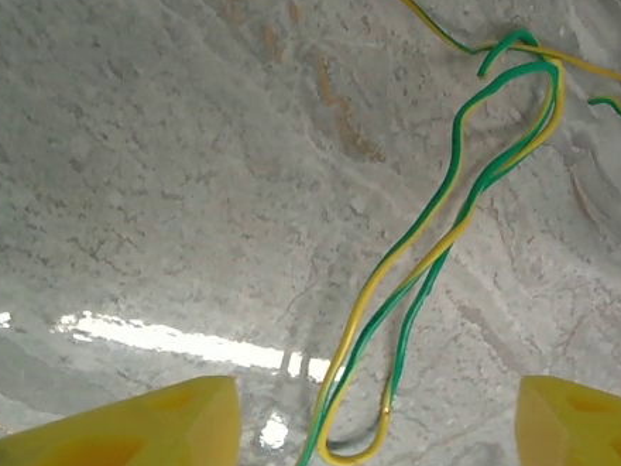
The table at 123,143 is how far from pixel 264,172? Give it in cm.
3.3

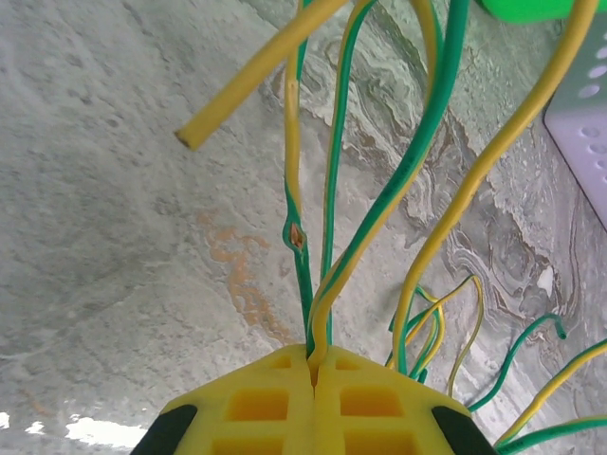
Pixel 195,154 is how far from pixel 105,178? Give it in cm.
2.7

